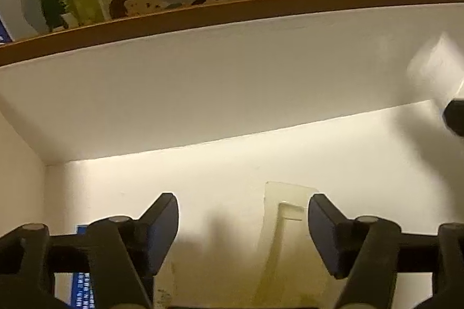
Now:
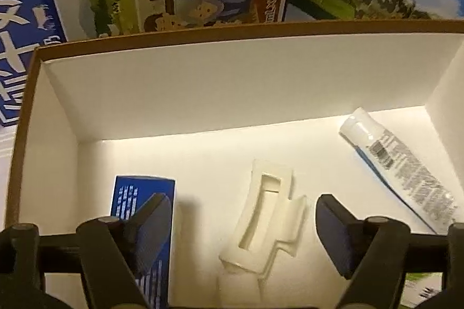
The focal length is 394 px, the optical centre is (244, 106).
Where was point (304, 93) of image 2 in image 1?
[329, 87]
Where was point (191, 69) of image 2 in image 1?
[172, 67]
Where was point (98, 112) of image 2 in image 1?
[59, 130]
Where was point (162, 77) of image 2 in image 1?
[133, 81]
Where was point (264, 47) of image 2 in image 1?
[272, 30]
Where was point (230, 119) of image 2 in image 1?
[234, 125]
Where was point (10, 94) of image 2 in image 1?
out of view
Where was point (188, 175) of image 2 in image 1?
[182, 202]
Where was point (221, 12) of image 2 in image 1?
out of view
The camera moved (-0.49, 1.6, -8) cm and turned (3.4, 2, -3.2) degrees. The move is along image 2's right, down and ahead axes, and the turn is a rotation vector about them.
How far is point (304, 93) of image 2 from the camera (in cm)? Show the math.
Same point in image 1: (329, 87)
Lens distortion: small
With the camera's turn undone = (329, 87) rotated by (-3.4, -2, 3.2) degrees = (315, 115)
Disparity in y = 115 − 93 = 22 px
Pixels from centre = 115 − 106 = 9 px
Depth = (focal length × move down − pixels from centre × move ahead) ÷ disparity = (394 × 1.6 − 9 × (-8)) ÷ 22 = (630.4 − (-72)) ÷ 22 = 702.4 ÷ 22 = 31.9 cm
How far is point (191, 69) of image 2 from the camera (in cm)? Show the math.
Same point in image 1: (172, 67)
Lens distortion: small
With the camera's turn undone = (172, 67) rotated by (-3.4, -2, 3.2) degrees = (160, 86)
Disparity in x = 160 − 191 = -31 px
Pixels from centre = 160 − 244 = -84 px
Depth = (focal length × move right − pixels from centre × move ahead) ÷ disparity = (394 × (-0.49) − (-84) × (-8)) ÷ (-31) = (-193.06 − 672) ÷ (-31) = -865.06 ÷ (-31) = 27.9 cm
